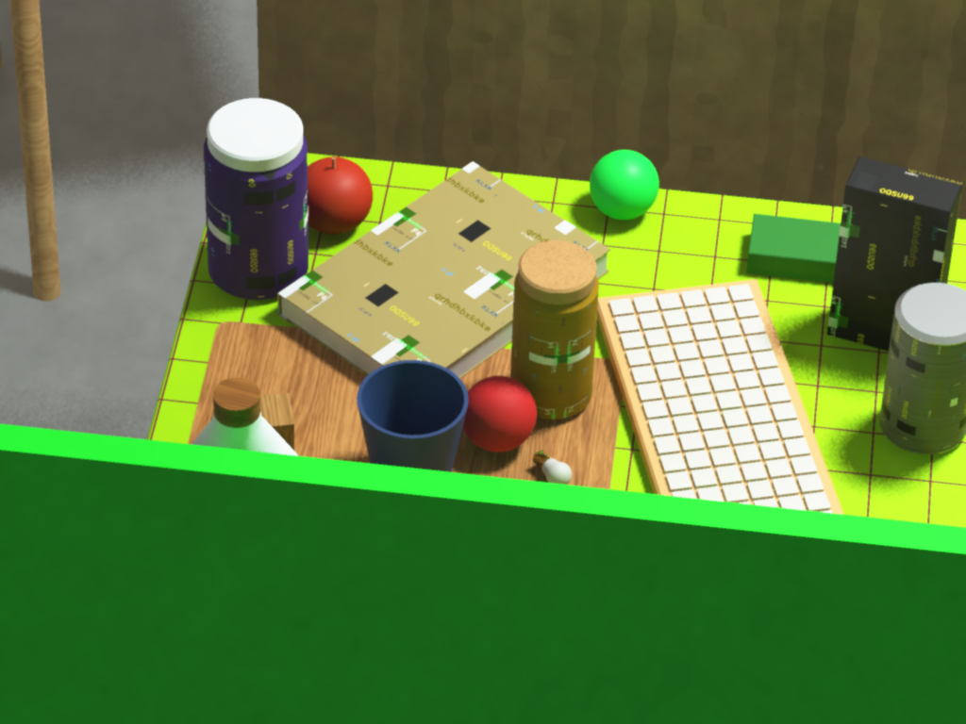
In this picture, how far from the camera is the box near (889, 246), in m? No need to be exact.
Depth: 2.8 metres.
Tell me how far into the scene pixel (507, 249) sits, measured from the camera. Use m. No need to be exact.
It's about 2.9 metres away.
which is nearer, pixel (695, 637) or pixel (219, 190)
Pixel (695, 637), by the look of it.
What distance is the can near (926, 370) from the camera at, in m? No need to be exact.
About 2.7 metres from the camera.
